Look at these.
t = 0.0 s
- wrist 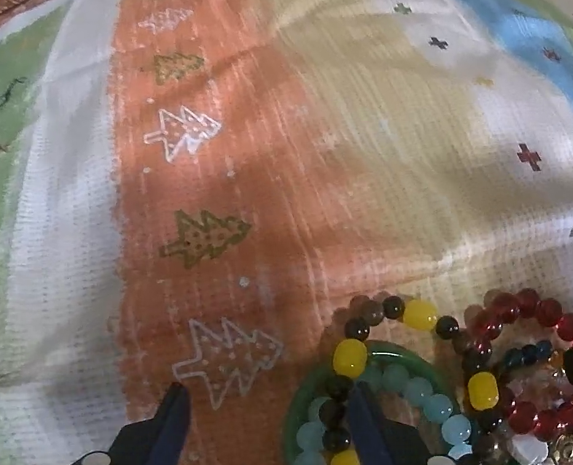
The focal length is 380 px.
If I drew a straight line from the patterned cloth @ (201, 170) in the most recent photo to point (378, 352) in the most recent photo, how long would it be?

Taking depth into account, the patterned cloth @ (201, 170) in the most recent photo and point (378, 352) in the most recent photo are 121 mm apart.

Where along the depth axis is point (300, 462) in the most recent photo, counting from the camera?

Point (300, 462) in the most recent photo is at a depth of 111 mm.

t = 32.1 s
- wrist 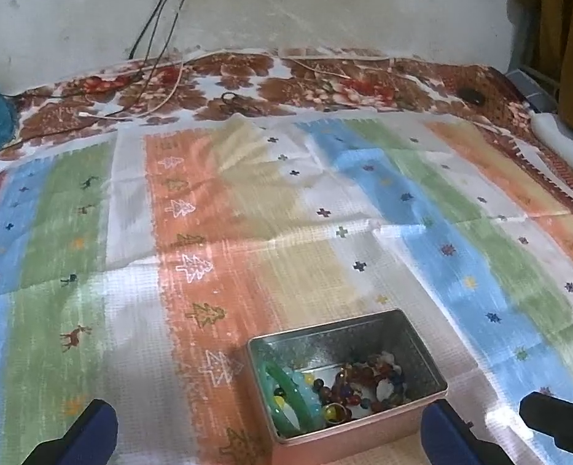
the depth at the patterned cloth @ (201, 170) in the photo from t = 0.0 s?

The camera is separated from the patterned cloth @ (201, 170) in the photo from t = 0.0 s by 188 mm.

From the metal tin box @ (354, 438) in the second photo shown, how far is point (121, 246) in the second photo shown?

The distance separating the metal tin box @ (354, 438) in the second photo shown and point (121, 246) in the second photo shown is roughly 355 mm.

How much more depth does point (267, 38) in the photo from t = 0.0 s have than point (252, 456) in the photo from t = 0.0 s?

The front-to-back separation from point (252, 456) in the photo from t = 0.0 s back to point (267, 38) in the photo from t = 0.0 s is 122 mm.

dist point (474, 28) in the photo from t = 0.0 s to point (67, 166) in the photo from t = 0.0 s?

A straight line from point (474, 28) in the photo from t = 0.0 s to point (67, 166) in the photo from t = 0.0 s would be 327 mm long.

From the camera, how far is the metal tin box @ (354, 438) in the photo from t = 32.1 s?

Relative to the camera, the metal tin box @ (354, 438) in the photo from t = 32.1 s sits at a depth of 241 mm.

